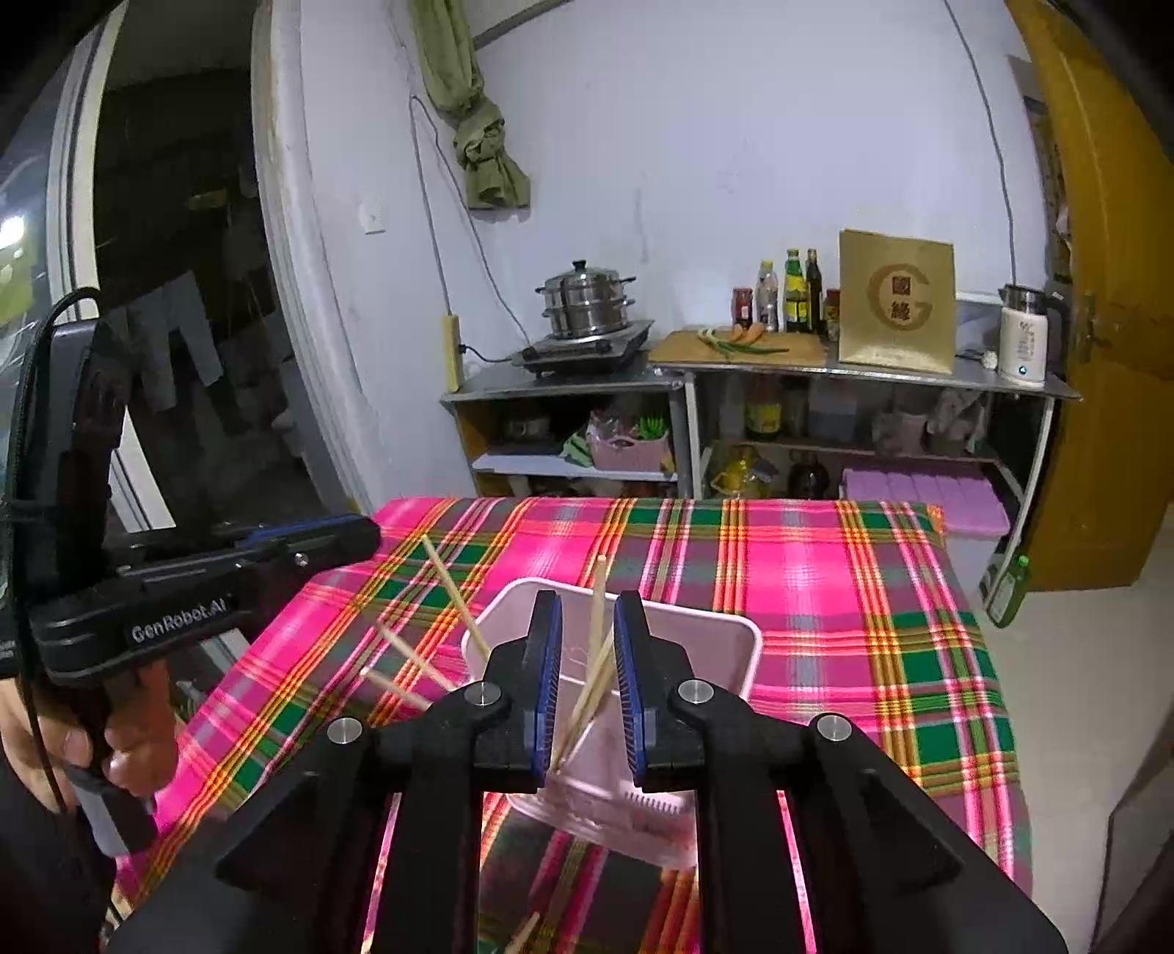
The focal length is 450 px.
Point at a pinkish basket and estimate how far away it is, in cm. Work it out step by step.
Location: (633, 455)
Endpoints: (592, 454), (670, 453)
Span in the image = sqrt((670 - 592)^2 + (454 - 453)^2) = 78 px
Real span ≈ 22.1 cm
Depth = focal length * real span / span in the image = 450 * 22.1 / 78 = 127.5 cm
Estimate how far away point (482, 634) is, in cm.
24.1
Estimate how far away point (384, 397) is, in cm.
114.5
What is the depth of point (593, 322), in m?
1.218
